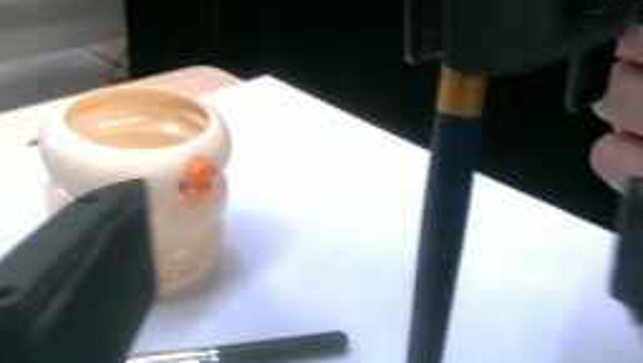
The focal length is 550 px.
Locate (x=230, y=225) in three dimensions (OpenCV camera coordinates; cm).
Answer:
(-6.5, 3.2, 39.7)

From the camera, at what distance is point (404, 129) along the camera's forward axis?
3.983 ft

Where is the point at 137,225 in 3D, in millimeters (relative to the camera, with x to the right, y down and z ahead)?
(-29, 7, 88)

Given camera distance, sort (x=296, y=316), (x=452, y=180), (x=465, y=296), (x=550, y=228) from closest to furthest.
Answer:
(x=452, y=180) → (x=296, y=316) → (x=465, y=296) → (x=550, y=228)

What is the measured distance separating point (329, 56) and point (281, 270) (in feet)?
3.216

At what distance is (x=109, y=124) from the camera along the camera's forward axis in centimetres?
32.9

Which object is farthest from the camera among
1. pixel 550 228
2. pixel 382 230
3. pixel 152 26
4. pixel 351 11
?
pixel 152 26

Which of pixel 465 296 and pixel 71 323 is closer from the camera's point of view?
pixel 71 323

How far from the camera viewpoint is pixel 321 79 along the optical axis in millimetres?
1321

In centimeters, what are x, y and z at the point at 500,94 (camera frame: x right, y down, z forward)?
(35.1, -17.1, 106.2)

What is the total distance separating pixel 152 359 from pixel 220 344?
0.130ft

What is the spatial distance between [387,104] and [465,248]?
83.7cm

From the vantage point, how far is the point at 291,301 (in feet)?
1.127

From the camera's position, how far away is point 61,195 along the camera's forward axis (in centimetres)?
29.7

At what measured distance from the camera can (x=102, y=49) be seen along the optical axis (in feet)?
6.815

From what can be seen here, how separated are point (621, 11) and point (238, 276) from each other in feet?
0.972

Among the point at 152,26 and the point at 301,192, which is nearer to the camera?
the point at 301,192

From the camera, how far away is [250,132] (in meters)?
0.522

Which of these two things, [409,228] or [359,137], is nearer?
[409,228]

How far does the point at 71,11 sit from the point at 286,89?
1.312 meters

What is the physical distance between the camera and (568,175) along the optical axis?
1029 mm

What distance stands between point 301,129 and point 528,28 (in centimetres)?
46.6

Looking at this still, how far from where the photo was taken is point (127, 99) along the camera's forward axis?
333 mm
